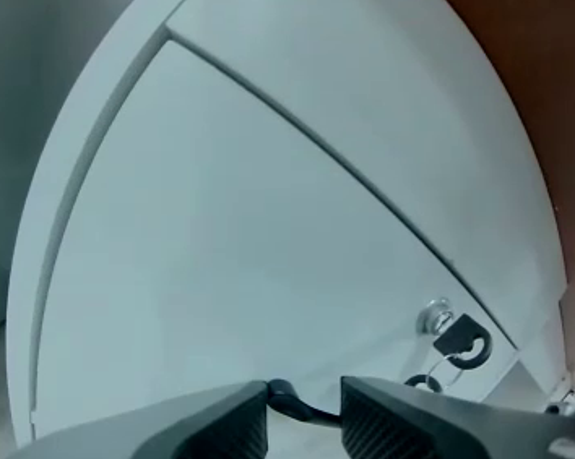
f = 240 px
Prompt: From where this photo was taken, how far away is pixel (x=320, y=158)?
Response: About 0.074 m from the camera.

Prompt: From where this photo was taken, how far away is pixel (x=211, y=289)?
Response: Its depth is about 0.078 m.

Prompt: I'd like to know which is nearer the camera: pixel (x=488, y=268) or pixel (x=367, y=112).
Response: It looks like pixel (x=367, y=112) is nearer.

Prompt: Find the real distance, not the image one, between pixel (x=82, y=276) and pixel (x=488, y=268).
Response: I'd say 0.175 m.

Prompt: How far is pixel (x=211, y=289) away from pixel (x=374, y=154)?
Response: 0.069 m or so.

